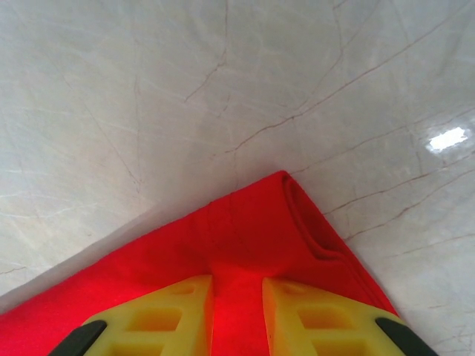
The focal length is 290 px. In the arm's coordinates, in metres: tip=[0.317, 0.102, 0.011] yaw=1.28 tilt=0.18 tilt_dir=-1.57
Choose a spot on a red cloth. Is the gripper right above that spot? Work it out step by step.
Red cloth: pixel (264, 230)
Going straight down, the gripper lands at: (238, 288)
Gap right in the picture ≈ 0.007 m
Gap up in the picture ≈ 0.027 m
Picture right, in the arm's axes = (cos(yaw), sin(yaw)) = (cos(1.28), sin(1.28)) = (0.287, 0.958)
Picture up, in the arm's axes = (-sin(yaw), cos(yaw)) = (-0.958, 0.287)
Move = gap right * picture right + gap up * picture up = 0.007 * (0.287, 0.958) + 0.027 * (-0.958, 0.287) = (-0.024, 0.014) m
New position = tip + move = (0.317, 0.102) + (-0.024, 0.014) = (0.293, 0.116) m
Distance to move = sqrt((-0.024)^2 + 0.014^2) = 0.028 m
Lined up (within 0.02 m)? 0.028 >= 0.02, so no
